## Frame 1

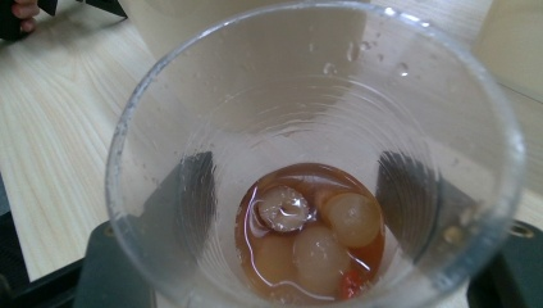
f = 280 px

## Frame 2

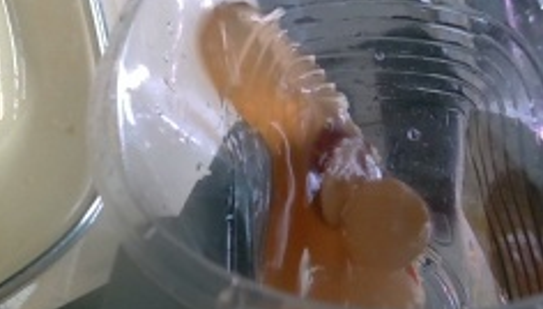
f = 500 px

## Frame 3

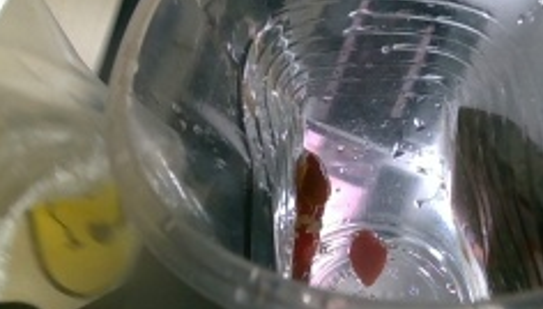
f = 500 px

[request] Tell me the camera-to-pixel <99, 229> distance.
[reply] 12.7 in
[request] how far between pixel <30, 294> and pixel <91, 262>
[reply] 1.6 in
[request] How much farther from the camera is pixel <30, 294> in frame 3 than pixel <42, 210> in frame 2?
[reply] 7.2 in
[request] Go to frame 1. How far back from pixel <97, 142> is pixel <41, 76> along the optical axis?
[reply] 2.4 in
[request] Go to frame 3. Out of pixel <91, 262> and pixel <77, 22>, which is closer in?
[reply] pixel <91, 262>
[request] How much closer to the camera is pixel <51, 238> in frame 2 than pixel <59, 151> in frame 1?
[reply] 2.2 in
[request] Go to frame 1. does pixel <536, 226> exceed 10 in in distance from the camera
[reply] no
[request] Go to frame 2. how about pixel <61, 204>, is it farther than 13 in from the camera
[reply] no
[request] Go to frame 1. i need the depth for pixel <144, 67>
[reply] 9.3 in
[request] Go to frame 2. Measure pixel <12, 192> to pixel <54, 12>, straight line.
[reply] 2.1 in
